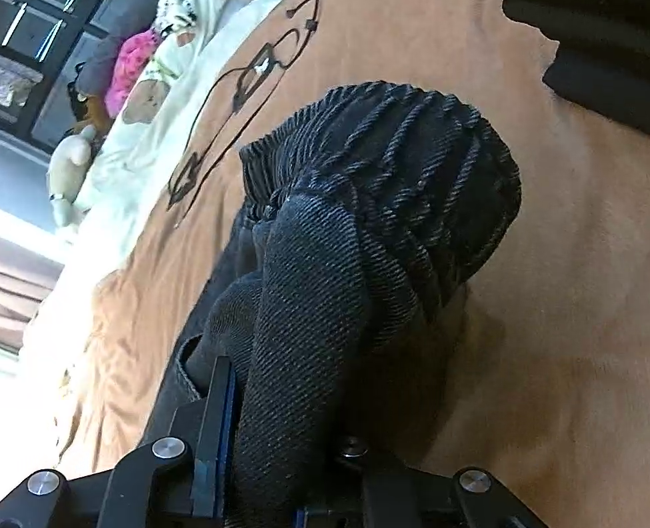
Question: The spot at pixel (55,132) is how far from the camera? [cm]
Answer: 211.5 centimetres

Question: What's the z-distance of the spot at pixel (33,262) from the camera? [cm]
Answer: 148.2 centimetres

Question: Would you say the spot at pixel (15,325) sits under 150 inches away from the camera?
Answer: yes

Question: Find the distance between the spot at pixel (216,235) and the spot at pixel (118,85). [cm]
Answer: 150.5 centimetres

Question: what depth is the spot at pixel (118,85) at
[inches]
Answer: 62.1 inches

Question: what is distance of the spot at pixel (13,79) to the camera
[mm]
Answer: 1408 millimetres

